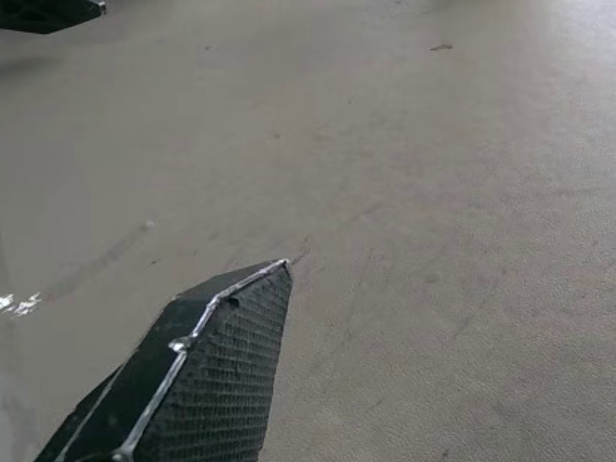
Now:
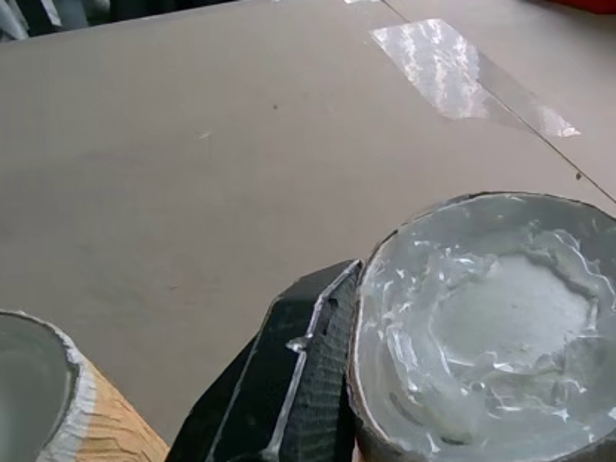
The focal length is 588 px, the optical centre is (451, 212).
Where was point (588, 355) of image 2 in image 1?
out of view
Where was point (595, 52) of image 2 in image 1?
out of view
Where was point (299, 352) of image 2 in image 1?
on the gripper
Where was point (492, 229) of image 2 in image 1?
out of view
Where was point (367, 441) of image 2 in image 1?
on the gripper
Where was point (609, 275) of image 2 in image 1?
out of view
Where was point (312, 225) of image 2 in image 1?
out of view
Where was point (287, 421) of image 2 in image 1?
on the gripper
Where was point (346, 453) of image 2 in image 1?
on the gripper
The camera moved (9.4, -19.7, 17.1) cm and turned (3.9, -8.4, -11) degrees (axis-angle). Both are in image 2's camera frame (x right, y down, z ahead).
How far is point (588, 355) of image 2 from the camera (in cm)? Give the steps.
Match in image 1: out of view, so can't triangulate
Estimated depth ≈ 8.0 cm
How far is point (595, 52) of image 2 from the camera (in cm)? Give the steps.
Match in image 1: out of view, so can't triangulate
Estimated depth ≈ 39.5 cm
